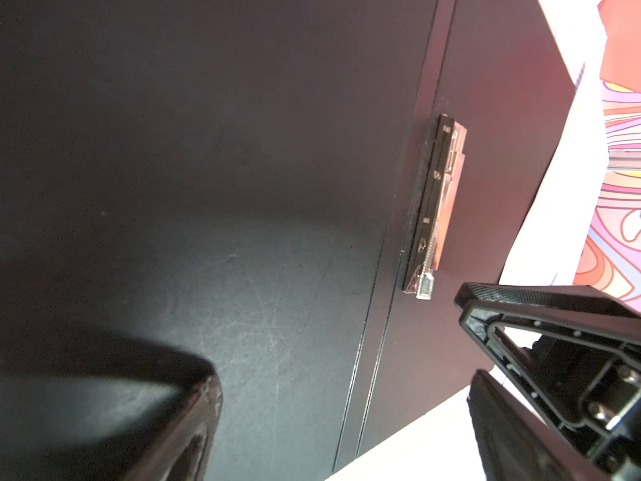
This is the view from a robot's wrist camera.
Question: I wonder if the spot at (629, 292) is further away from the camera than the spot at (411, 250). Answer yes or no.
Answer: Yes

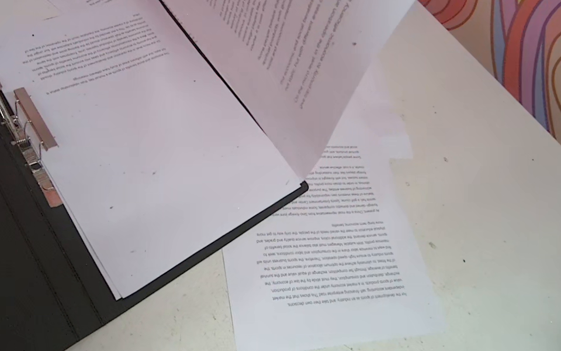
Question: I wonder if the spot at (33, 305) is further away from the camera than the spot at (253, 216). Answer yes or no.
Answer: No

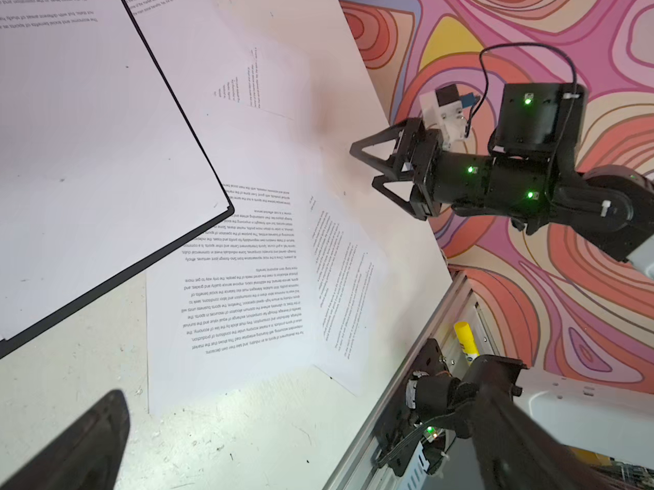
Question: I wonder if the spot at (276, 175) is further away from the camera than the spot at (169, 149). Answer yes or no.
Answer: Yes

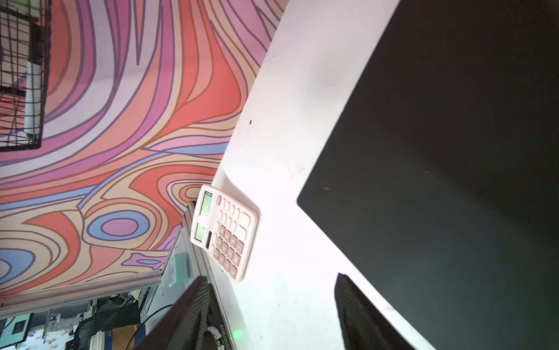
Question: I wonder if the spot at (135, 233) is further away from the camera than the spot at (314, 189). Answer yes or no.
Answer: Yes

